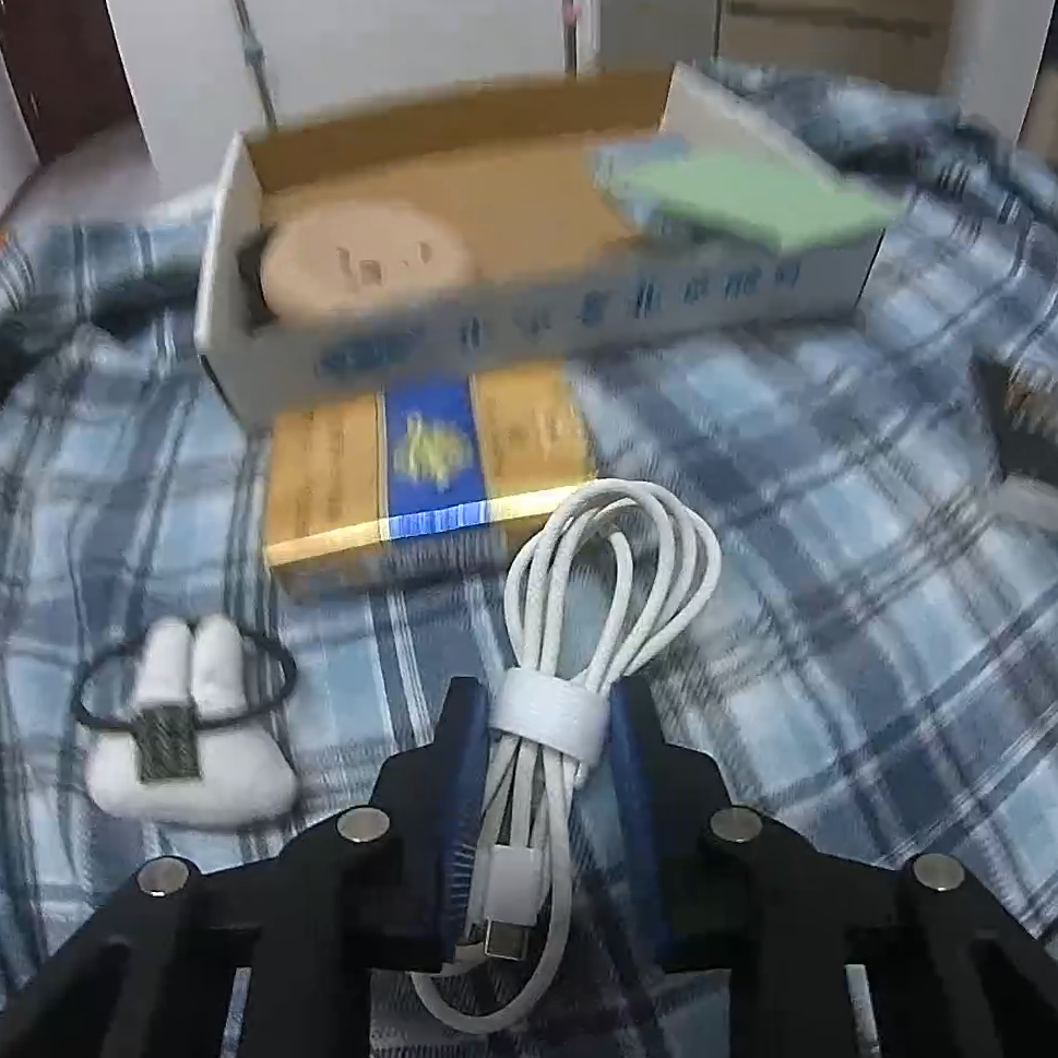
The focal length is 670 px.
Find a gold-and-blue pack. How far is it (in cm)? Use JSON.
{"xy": [423, 479], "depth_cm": 16.5}
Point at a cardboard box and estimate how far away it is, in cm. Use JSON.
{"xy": [495, 158], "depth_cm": 31.1}
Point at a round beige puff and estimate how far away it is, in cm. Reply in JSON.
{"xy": [349, 258], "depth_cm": 22.2}
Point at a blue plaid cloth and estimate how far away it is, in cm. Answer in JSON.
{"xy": [28, 479], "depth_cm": 19.1}
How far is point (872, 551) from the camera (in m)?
0.173
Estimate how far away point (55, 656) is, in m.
0.154
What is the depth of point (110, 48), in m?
2.256
